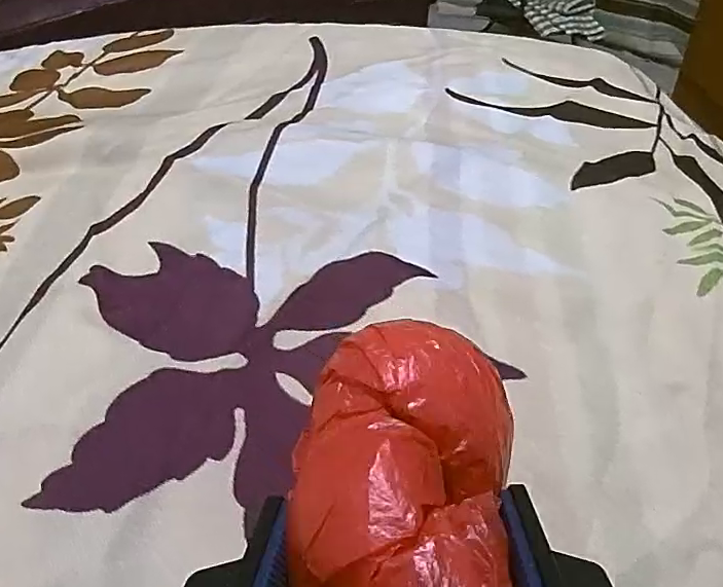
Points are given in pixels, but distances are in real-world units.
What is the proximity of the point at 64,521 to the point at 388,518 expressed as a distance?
0.086m

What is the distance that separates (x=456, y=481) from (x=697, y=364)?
11.5cm

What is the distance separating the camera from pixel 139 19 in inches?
53.85

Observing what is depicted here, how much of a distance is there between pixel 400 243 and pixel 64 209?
0.130 metres

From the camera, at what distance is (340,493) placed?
99 mm

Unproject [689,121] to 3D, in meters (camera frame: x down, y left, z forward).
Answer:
(-0.122, -0.220, 0.377)

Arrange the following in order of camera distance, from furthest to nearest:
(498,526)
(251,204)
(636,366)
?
(251,204) → (636,366) → (498,526)

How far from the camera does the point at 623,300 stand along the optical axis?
7.83 inches

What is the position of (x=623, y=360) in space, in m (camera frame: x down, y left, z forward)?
(0.019, -0.079, 0.179)

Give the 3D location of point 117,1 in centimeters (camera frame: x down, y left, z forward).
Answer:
(-70.6, 58.2, 131.5)

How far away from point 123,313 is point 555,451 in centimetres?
13.1

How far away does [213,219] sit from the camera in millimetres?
218

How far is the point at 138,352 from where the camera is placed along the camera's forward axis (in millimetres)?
173

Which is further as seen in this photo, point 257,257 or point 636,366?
point 257,257

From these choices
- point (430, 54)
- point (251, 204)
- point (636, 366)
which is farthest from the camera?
point (430, 54)

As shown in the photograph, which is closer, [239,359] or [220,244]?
[239,359]

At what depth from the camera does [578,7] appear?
1.765 metres

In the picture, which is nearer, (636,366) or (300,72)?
(636,366)

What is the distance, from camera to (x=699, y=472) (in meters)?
0.150

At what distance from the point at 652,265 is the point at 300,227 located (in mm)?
126

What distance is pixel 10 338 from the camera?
17.4cm

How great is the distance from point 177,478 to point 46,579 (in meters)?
0.041

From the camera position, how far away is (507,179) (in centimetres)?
24.4
